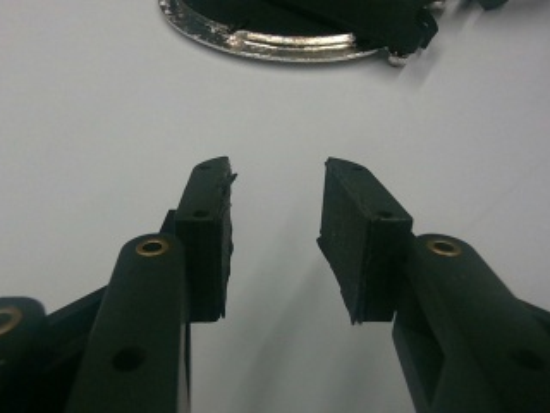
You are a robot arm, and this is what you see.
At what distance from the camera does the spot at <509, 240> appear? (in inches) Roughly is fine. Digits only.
6

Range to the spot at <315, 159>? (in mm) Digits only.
172

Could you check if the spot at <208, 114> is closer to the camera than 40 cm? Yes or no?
yes

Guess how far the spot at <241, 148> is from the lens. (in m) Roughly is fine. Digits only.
0.18

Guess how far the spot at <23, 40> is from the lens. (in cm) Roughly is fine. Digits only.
24

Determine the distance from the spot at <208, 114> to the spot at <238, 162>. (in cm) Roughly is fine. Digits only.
4

